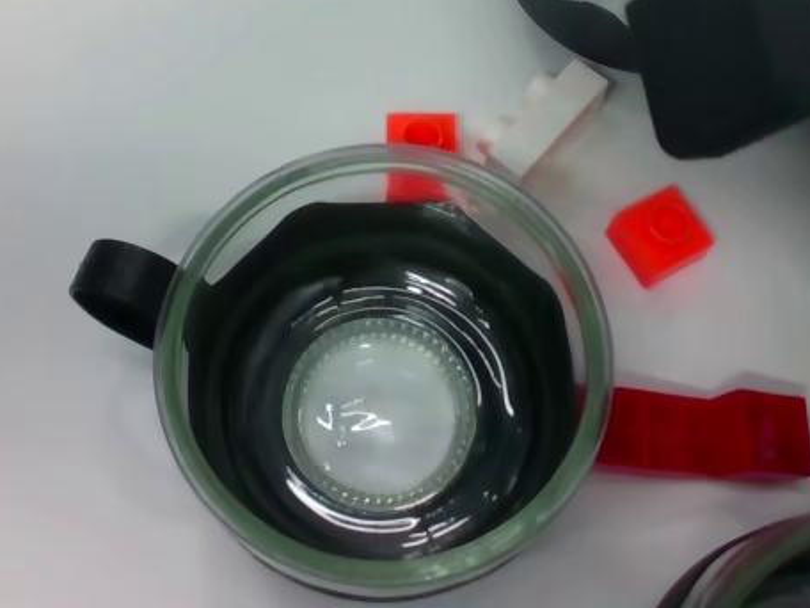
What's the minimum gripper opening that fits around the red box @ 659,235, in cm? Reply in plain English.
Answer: Roughly 1.7 centimetres.
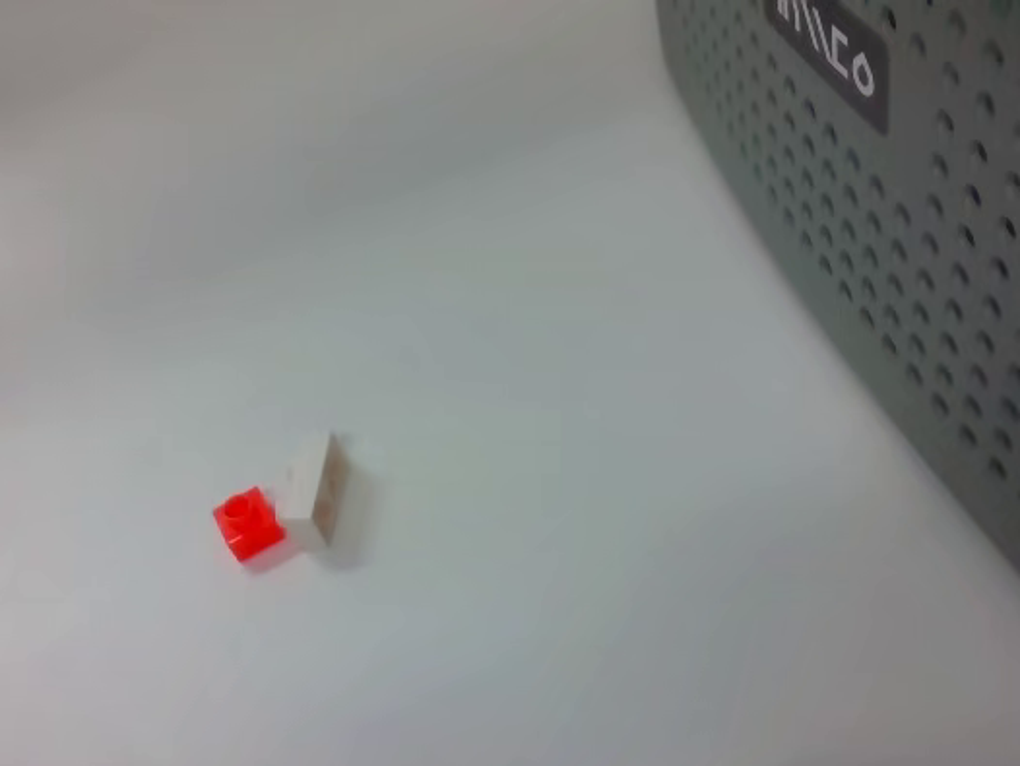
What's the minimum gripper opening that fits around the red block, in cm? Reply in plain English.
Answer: Roughly 1.6 centimetres.
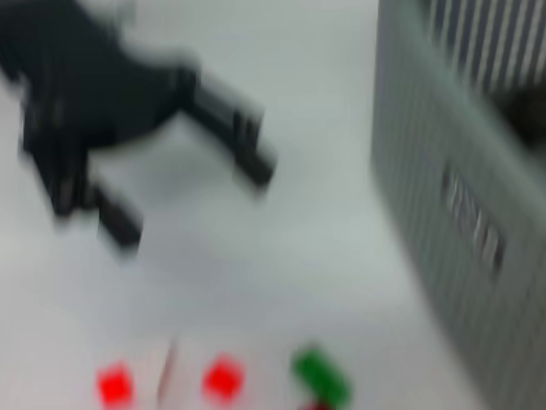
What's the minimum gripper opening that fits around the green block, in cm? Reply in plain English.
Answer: Roughly 1.7 centimetres.
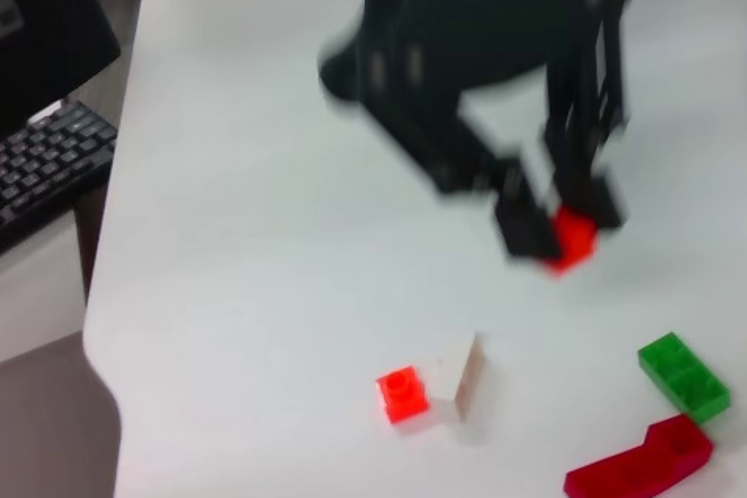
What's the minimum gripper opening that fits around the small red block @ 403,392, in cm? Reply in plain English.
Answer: Roughly 1.4 centimetres.
